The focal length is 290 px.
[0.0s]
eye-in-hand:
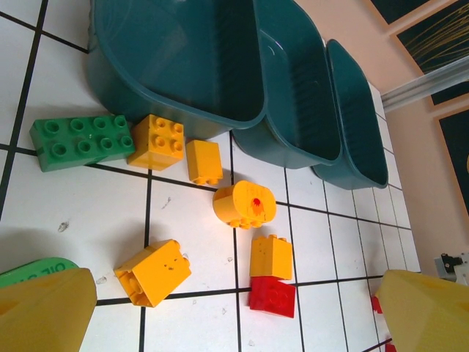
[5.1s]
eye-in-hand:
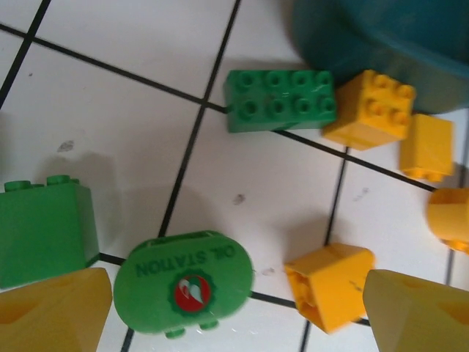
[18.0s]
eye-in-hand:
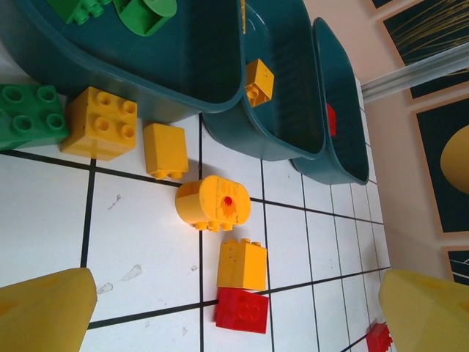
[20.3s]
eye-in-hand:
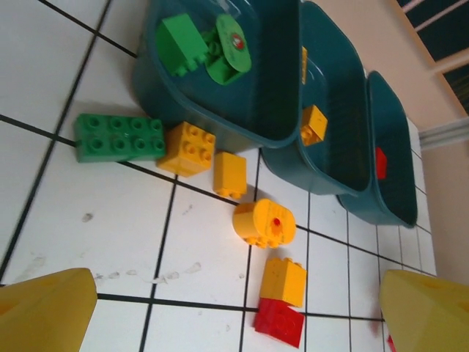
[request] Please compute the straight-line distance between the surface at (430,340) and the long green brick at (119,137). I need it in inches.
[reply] 8.2
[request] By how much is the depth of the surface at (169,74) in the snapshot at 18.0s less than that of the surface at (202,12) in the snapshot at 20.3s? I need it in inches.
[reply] 2.4
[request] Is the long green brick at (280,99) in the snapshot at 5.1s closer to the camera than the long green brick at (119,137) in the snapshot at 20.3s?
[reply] yep
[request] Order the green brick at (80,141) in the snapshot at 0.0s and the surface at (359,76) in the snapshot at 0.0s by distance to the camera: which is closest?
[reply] green brick at (80,141) in the snapshot at 0.0s
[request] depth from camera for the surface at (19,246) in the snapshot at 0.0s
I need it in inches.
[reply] 7.1
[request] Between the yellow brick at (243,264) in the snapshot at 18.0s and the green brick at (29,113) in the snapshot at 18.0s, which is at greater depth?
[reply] yellow brick
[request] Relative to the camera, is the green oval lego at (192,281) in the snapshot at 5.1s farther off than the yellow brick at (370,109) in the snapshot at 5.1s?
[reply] nope
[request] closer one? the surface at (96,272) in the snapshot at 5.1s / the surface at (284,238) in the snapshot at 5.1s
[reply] surface at (96,272) in the snapshot at 5.1s
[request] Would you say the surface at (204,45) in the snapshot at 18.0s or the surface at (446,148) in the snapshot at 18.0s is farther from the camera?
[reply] surface at (446,148) in the snapshot at 18.0s
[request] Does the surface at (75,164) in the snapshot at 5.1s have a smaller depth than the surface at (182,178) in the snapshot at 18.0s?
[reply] yep
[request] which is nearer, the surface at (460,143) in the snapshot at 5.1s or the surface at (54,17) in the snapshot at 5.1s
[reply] surface at (54,17) in the snapshot at 5.1s
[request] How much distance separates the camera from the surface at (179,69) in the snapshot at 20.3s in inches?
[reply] 10.6
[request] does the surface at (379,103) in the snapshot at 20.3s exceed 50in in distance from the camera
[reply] nope
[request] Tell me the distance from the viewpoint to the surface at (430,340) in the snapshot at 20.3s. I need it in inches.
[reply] 2.8
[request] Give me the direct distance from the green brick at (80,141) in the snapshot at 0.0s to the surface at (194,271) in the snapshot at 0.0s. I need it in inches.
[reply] 5.7
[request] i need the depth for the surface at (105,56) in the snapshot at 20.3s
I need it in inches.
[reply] 9.5
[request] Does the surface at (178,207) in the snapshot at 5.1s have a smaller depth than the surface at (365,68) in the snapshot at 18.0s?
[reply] yep
